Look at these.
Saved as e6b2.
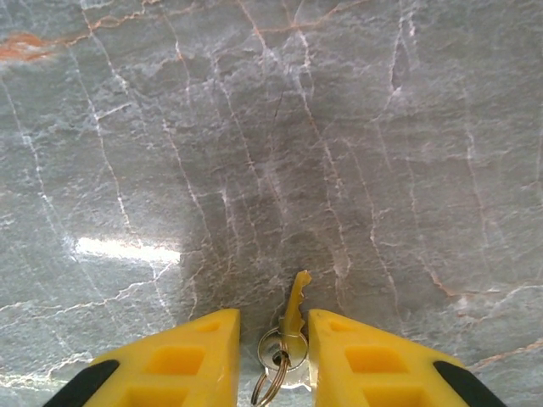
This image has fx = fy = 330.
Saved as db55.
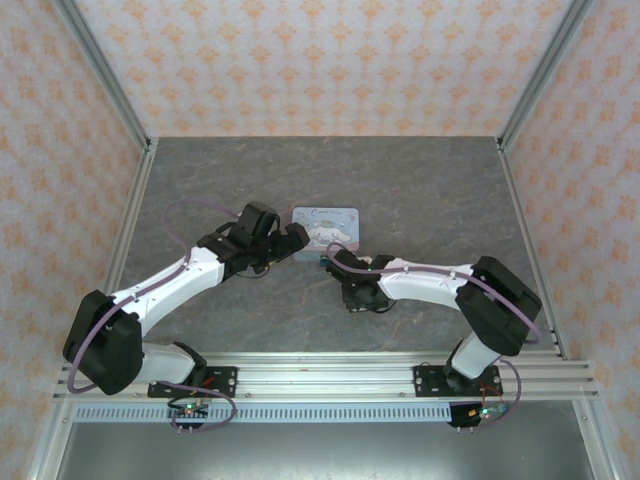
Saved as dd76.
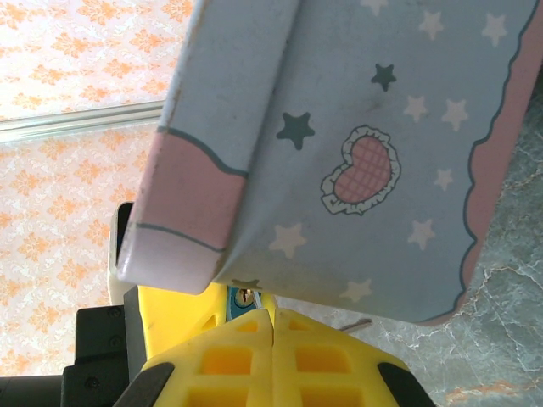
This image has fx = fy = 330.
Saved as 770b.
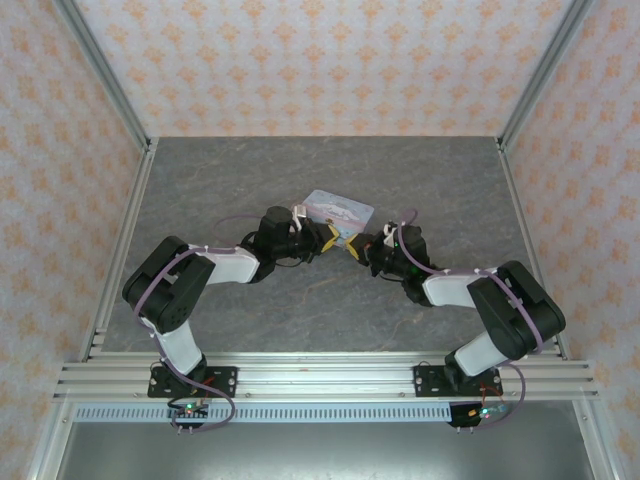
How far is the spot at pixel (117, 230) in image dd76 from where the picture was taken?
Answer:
Approx. 0.188m
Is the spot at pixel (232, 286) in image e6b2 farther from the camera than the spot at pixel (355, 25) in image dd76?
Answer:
Yes
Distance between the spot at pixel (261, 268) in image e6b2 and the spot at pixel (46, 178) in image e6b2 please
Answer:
Approx. 0.060m
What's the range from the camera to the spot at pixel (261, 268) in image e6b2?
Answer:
Approx. 0.089m
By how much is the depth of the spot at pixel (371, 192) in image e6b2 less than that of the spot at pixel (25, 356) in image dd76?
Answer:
0.536m
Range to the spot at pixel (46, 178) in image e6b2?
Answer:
Approx. 0.084m
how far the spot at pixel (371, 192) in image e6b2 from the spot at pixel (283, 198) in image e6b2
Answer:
Approx. 0.022m
